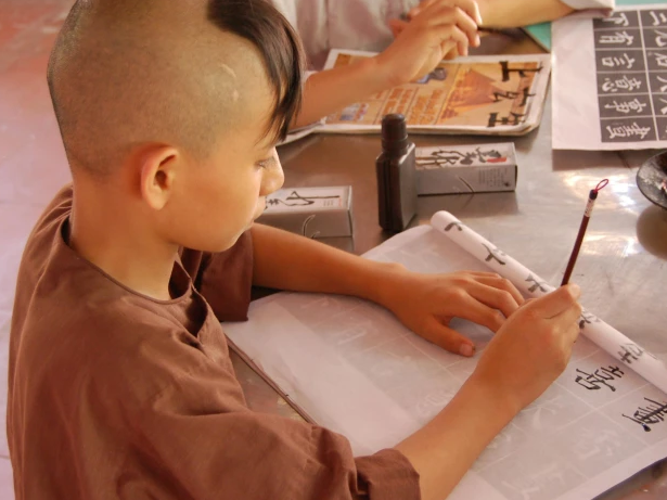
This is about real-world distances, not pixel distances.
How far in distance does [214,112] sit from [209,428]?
219mm

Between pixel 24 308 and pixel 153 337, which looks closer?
pixel 153 337

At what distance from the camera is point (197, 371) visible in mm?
624

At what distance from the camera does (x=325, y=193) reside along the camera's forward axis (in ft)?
3.18

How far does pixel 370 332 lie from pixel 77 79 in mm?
359

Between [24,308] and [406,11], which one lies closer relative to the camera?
[24,308]

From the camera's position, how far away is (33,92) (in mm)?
2723

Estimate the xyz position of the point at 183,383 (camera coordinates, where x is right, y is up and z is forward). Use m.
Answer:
(-0.10, -0.09, 0.60)

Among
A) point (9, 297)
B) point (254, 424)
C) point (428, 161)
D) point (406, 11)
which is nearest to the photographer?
point (254, 424)

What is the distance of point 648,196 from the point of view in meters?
0.92

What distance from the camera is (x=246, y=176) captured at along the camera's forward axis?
66 centimetres

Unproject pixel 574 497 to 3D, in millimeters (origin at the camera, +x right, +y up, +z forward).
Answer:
(173, -178, 628)

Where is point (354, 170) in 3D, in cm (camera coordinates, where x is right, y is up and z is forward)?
(2, 10, 105)

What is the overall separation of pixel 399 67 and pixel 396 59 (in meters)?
0.01

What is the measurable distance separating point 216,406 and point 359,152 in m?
0.54

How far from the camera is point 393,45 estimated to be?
46.1 inches

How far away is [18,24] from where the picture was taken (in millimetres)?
3151

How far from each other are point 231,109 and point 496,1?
30.7 inches

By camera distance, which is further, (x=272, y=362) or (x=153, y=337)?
(x=272, y=362)

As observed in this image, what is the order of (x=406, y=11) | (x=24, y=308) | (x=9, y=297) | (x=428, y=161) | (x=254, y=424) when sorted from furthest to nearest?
(x=9, y=297)
(x=406, y=11)
(x=428, y=161)
(x=24, y=308)
(x=254, y=424)

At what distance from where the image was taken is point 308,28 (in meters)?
1.39

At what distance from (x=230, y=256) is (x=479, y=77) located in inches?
19.1

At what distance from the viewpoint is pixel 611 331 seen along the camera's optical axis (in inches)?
29.8
